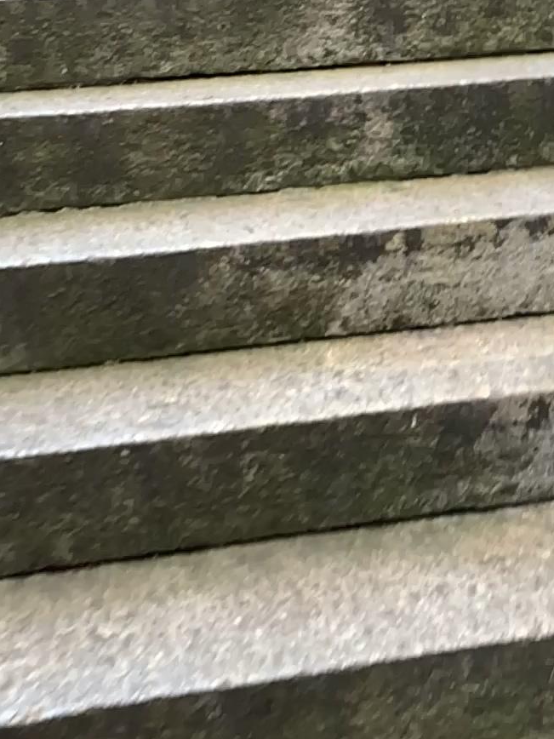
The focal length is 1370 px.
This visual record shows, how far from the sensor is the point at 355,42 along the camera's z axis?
2524mm

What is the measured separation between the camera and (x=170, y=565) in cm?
176

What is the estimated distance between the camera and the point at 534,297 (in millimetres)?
2062

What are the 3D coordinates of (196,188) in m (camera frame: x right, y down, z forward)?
(-0.13, -0.30, 2.25)

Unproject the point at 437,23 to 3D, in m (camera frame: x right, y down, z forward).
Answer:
(0.31, -0.67, 2.59)

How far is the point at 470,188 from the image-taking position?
2122mm

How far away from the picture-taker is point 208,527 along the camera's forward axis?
178cm

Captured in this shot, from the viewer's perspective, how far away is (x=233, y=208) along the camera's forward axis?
7.04 feet

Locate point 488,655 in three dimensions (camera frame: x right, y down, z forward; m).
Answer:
(0.24, 0.32, 1.53)

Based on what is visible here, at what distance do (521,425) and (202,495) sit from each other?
43cm

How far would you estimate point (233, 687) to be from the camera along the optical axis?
59.1 inches

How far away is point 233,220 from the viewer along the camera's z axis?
2086 mm

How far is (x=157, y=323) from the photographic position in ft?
6.59
